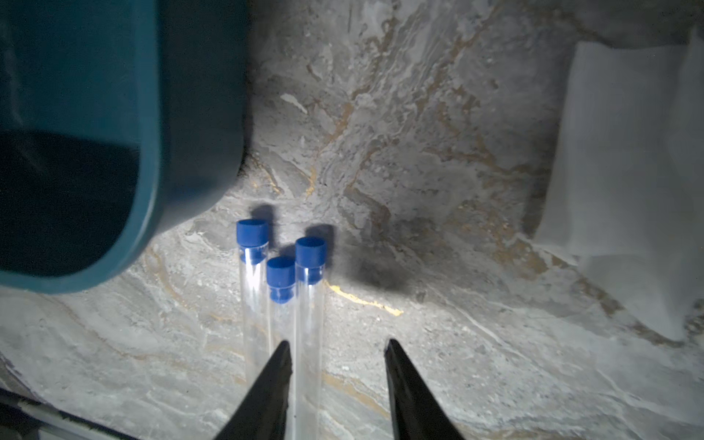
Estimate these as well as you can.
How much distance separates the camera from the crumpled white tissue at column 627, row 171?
Maybe 10.3 cm.
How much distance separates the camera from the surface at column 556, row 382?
Maybe 12.6 cm.
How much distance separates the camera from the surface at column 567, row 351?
Maybe 12.2 cm.
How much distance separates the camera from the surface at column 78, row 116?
Maybe 13.5 cm.
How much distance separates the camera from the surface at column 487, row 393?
Maybe 13.3 cm.
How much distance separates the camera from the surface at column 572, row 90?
Maybe 10.0 cm.
